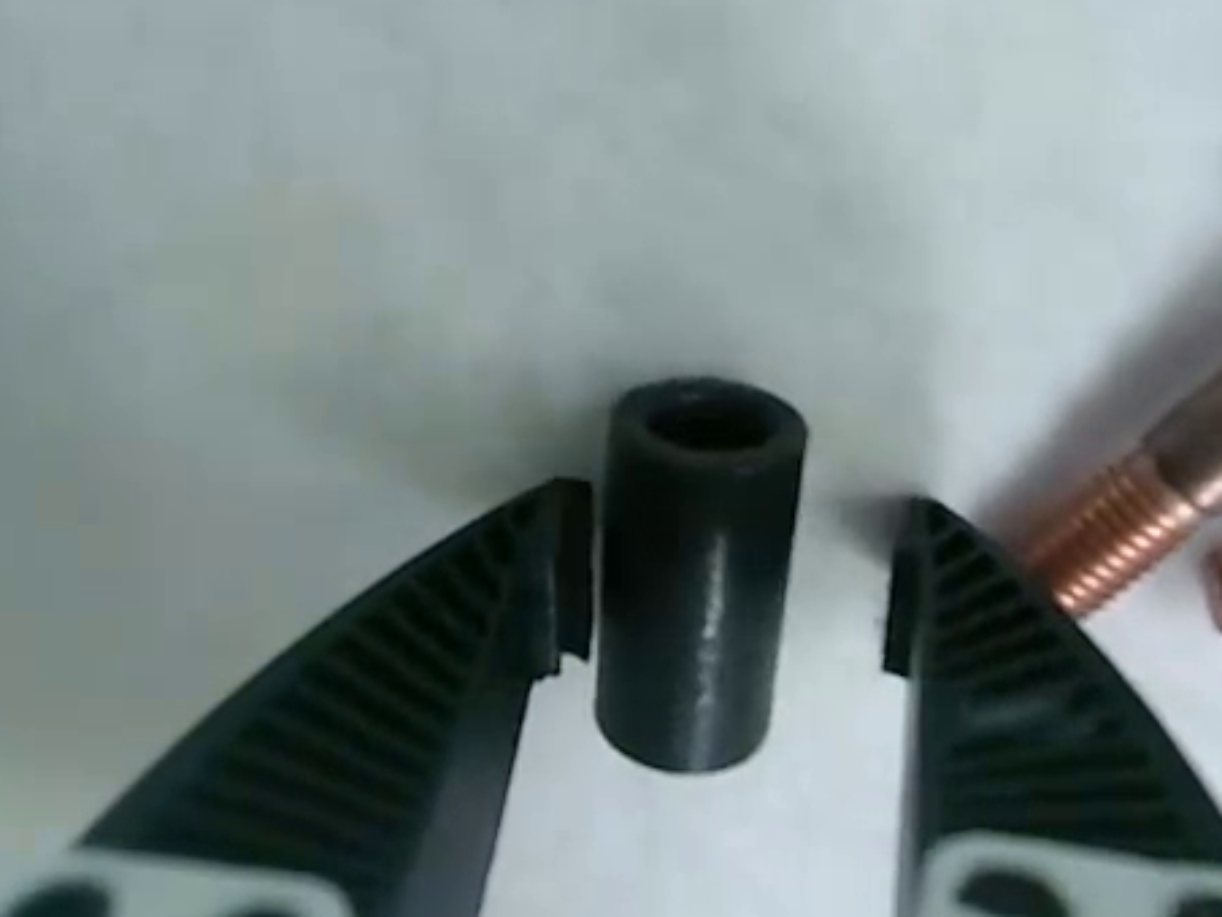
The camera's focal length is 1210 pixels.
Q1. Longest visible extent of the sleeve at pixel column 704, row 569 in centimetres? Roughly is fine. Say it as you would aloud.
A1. four centimetres

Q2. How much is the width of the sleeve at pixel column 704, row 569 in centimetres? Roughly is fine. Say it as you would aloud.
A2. two centimetres

